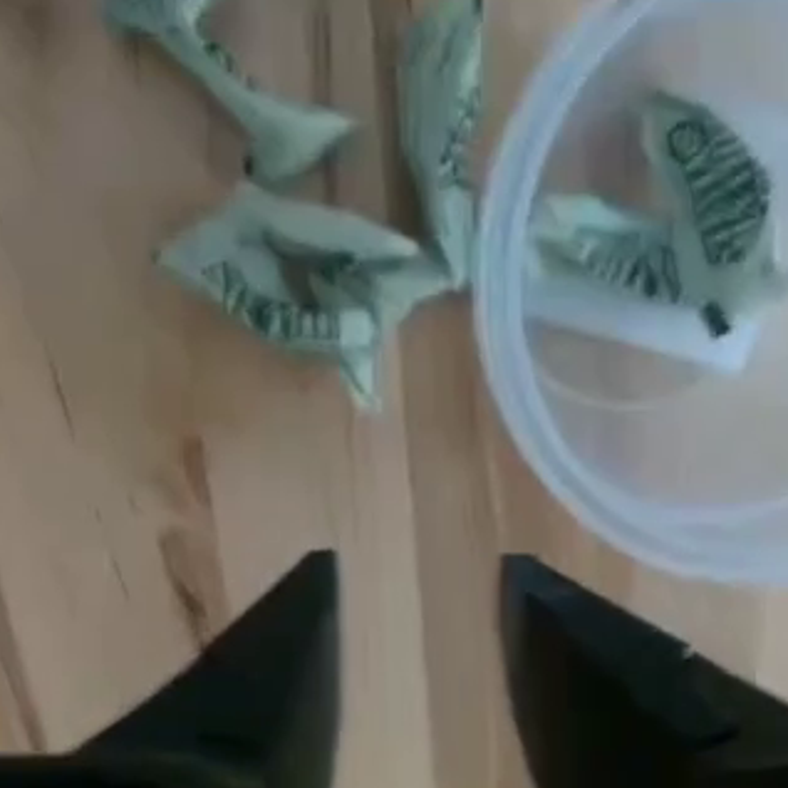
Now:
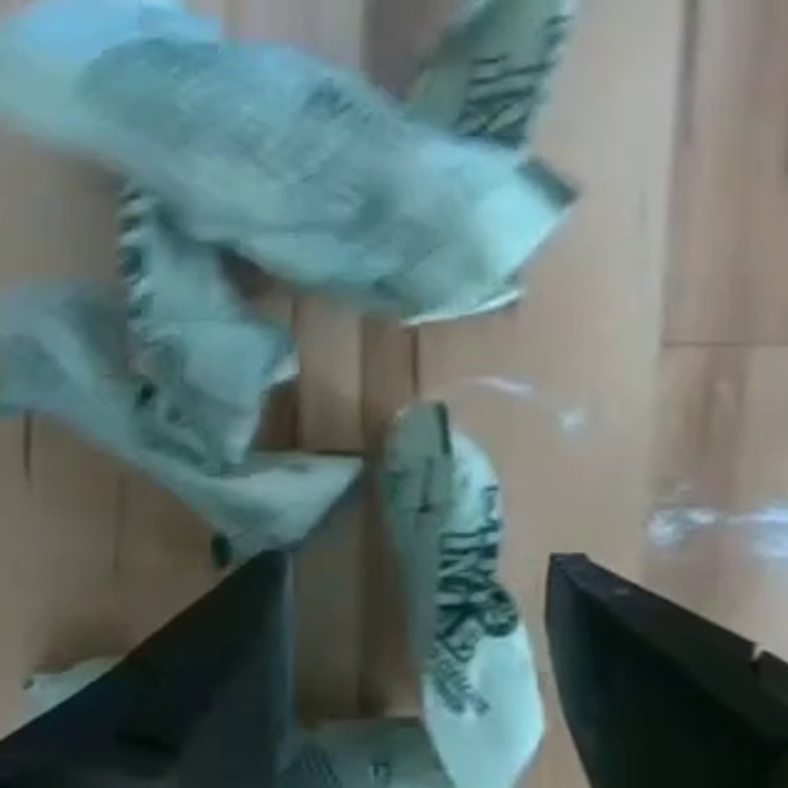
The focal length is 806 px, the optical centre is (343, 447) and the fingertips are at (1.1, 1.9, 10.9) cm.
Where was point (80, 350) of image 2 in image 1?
out of view
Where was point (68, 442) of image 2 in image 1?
[161, 57]
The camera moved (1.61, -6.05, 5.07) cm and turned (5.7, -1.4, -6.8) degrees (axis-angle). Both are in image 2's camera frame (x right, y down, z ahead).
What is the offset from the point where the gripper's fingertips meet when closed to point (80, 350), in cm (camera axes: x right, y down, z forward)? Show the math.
Same point in image 1: out of view, so can't triangulate
Depth ~ 9.9 cm
Right of the camera = (x - centre x) * depth / focal length = (80 - 343) * 9.9 / 806 = -3.2 cm
Down from the camera = (y - centre y) * depth / focal length = (350 - 447) * 9.9 / 806 = -1.2 cm
Offset = (right, down, depth) - fingertips = (-3.2, -1.2, 9.9) - (1.1, 1.9, 10.9) = (-4.3, -3.1, -1.0) cm
Between the fingers? no
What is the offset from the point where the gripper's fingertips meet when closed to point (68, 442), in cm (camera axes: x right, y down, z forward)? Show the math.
Same point in image 1: (161, 57)
Lens distortion: small
Corrected for the turn = (161, 57) rotated by (-5.7, 1.4, 6.8) degrees = (229, 137)
Disparity in y = 137 - 442 = -305 px
Pixels from centre = 137 - 447 = -310 px
Depth = (focal length * move down - pixels from centre * move ahead) / disparity = (806 * (-6.05) - (-310) * 5.07) / (-305) = (-4876.3 - (-1571.7)) / (-305) = -3304.6 / (-305) = 10.8 cm
Right of the camera = (x - centre x) * depth / focal length = (68 - 343) * 10.8 / 806 = -3.7 cm
Down from the camera = (y - centre y) * depth / focal length = (442 - 447) * 10.8 / 806 = -0.1 cm
Offset = (right, down, depth) - fingertips = (-3.7, -0.1, 10.8) - (1.1, 1.9, 10.9) = (-4.8, -2.0, -0.1) cm
Between the fingers? maybe
